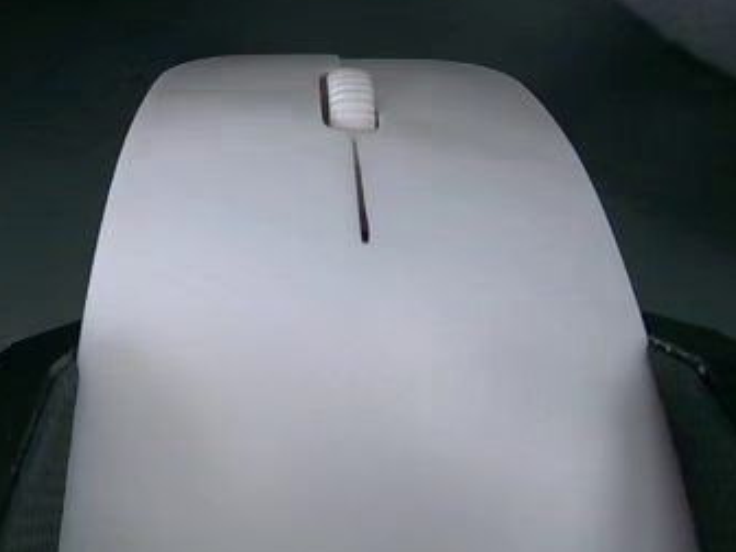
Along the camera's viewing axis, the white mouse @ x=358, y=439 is 7.7 cm out.
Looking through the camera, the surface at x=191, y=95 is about 10.4 cm away.
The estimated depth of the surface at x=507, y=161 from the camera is 10.0 cm.
